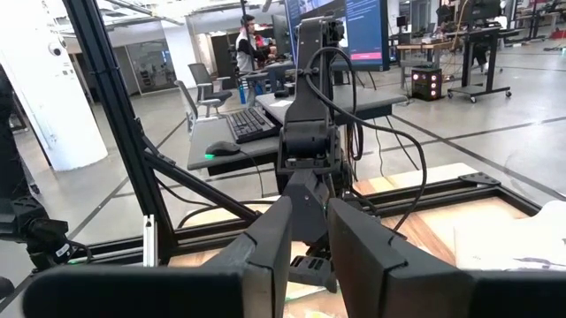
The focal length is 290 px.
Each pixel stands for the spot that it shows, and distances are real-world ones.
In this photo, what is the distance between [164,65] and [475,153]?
5.050 m

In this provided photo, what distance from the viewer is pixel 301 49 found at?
42.7 cm

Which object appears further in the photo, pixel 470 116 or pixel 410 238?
pixel 470 116

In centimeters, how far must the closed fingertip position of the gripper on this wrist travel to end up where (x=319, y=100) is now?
30.2

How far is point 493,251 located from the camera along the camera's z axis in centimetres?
46.7

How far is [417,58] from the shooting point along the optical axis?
5.209 m

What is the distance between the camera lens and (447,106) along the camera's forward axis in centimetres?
410.4

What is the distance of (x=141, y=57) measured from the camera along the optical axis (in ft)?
16.925

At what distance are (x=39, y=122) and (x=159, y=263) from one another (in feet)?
13.672

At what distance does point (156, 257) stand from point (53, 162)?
429.7 cm

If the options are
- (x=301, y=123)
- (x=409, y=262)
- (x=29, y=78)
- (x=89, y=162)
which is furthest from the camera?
(x=89, y=162)

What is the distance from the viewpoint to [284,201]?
100 mm

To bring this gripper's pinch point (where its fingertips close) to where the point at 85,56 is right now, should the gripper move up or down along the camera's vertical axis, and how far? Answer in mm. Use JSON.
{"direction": "up", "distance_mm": 183}

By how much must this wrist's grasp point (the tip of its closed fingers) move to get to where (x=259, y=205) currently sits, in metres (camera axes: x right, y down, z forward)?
(-0.071, 0.097, 0.627)

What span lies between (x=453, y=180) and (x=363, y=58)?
428 millimetres

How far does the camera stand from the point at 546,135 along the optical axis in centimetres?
277.5

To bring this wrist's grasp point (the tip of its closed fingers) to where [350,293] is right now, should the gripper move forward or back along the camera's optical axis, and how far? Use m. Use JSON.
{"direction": "back", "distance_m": 0.027}

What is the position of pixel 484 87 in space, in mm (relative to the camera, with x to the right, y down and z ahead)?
(3060, -1104, 4340)

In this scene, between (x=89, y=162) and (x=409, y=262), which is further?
(x=89, y=162)

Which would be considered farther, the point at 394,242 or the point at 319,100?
the point at 319,100

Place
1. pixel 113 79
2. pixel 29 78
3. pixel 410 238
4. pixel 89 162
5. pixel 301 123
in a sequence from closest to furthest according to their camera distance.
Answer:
pixel 301 123 < pixel 113 79 < pixel 410 238 < pixel 29 78 < pixel 89 162

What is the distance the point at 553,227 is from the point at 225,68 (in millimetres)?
5263

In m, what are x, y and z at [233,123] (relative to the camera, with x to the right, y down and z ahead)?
(-0.211, -0.158, 1.229)

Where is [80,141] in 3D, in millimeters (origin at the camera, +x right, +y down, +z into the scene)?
(-2737, -249, 3837)

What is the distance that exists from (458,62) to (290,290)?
5567 mm

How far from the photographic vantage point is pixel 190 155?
3.222ft

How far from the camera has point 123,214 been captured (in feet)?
8.679
